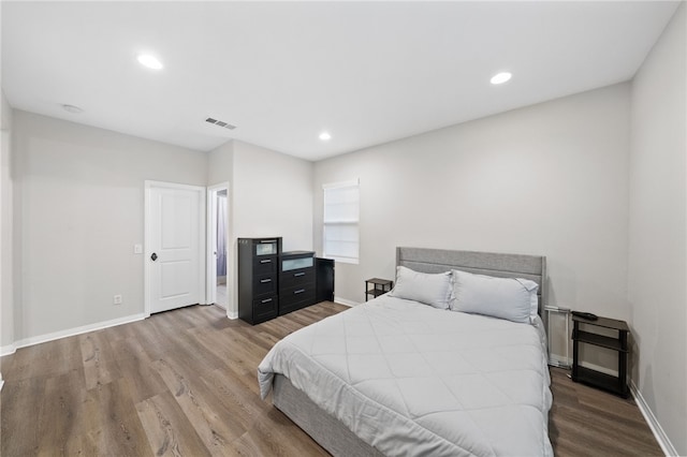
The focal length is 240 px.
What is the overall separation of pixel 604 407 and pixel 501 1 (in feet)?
9.93

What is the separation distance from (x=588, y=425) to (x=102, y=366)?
14.0 ft

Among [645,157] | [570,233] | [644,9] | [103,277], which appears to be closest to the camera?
[644,9]

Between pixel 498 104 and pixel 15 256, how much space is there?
5730mm

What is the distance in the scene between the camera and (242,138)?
12.3 ft

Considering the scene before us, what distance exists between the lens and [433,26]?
1634 mm

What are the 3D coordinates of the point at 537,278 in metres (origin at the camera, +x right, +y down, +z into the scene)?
(2.04, 0.52, 2.55)

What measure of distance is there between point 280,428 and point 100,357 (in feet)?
7.72

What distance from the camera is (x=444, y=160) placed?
3283 mm

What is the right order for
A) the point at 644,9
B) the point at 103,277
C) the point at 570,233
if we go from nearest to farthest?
1. the point at 644,9
2. the point at 570,233
3. the point at 103,277

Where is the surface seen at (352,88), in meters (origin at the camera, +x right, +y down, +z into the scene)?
(0.09, -1.37, 2.38)

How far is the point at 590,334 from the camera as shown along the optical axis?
2.24m

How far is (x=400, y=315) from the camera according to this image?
2.40 meters

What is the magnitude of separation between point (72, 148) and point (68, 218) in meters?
0.92

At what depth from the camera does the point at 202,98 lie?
257cm

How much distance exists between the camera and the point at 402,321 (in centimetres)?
227

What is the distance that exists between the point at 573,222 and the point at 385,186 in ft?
7.45

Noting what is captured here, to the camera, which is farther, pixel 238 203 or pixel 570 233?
pixel 238 203

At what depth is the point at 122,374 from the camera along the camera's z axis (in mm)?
2322

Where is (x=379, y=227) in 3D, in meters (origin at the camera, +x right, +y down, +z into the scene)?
(0.59, -0.01, 3.96)

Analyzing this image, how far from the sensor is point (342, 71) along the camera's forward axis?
211 centimetres

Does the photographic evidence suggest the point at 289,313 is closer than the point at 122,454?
No

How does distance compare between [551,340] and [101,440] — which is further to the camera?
[551,340]
